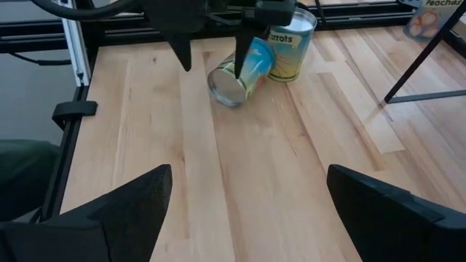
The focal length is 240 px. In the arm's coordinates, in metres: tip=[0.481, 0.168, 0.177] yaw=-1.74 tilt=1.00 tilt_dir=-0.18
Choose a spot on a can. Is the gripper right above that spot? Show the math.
Can: at (290, 37)
Where the gripper would land: (239, 252)
Gap right in the image ≈ 0.076 m
Gap up in the image ≈ 0.270 m
Image right, in the arm's axes = (cos(yaw), sin(yaw)) = (cos(-1.74), sin(-1.74)) = (-0.168, -0.986)
Image up, in the arm's axes = (-sin(yaw), cos(yaw)) = (0.986, -0.168)
Move = gap right × image right + gap up × image up = 0.076 × (-0.168, -0.986) + 0.270 × (0.986, -0.168) = (0.253, -0.120) m
Target = tip + move = (0.481, 0.168) + (0.253, -0.120) = (0.734, 0.048) m
Distance to move = √(0.253² + (-0.120)²) = 0.280 m
Lined up (within 0.02 m)? 0.280 ≥ 0.02, so no
